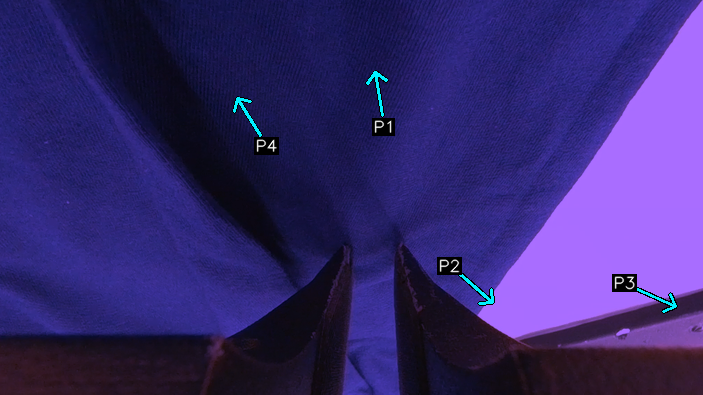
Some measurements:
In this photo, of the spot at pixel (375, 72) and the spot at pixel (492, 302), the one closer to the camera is the spot at pixel (375, 72).
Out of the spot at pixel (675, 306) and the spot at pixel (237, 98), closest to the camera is the spot at pixel (237, 98).
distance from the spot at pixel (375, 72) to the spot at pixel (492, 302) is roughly 13 centimeters
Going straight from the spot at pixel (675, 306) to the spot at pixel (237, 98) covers 22 centimeters.
